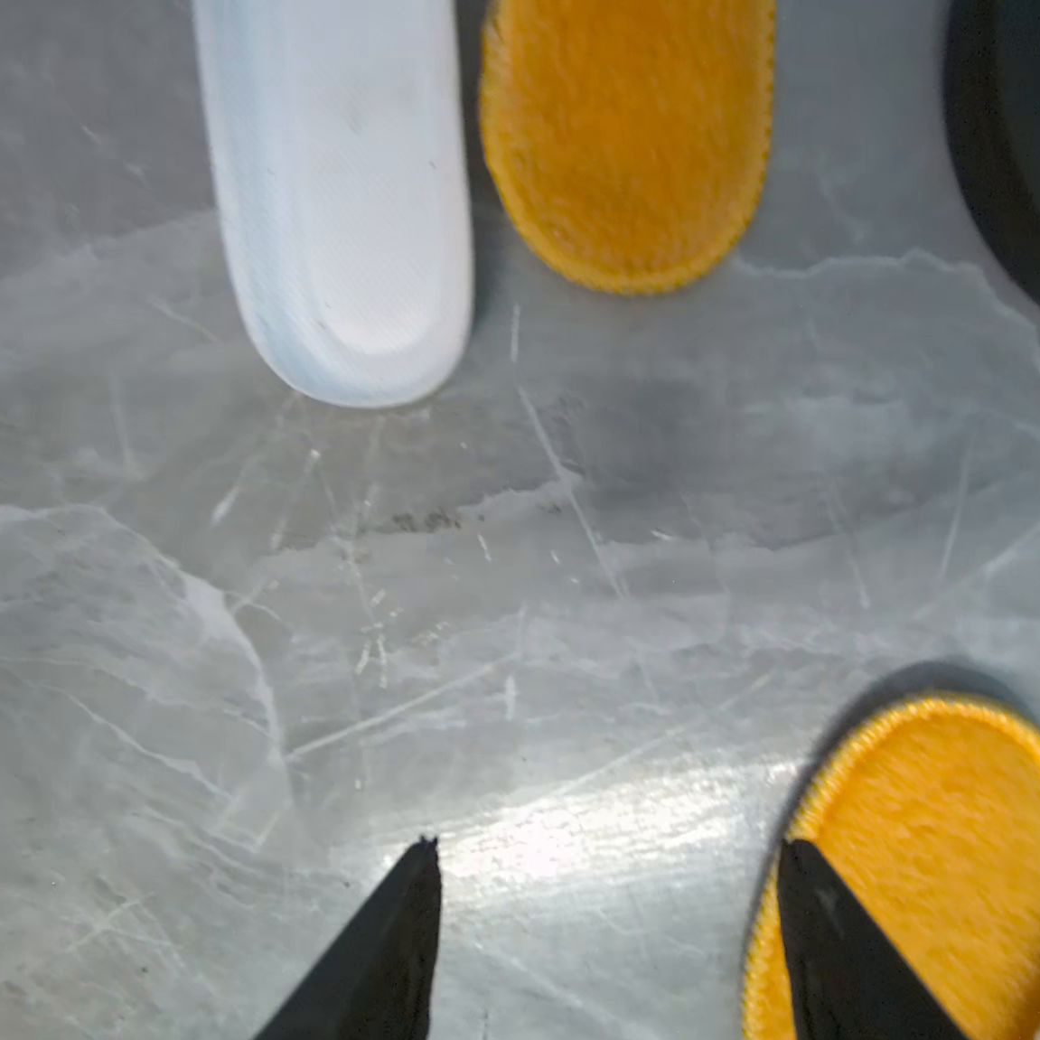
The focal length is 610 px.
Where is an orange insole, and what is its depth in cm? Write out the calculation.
Position in the image: (625, 92)
Endpoints: (483, 146), (768, 146)
Span in the image = 768 - 483 = 285 px
Real span ≈ 6.0 cm
Depth = focal length × real span / span in the image = 610 × 6.0 / 285 = 12.8 cm
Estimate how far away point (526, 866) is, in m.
0.166
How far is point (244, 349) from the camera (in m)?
0.152
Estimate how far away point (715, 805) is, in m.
0.158
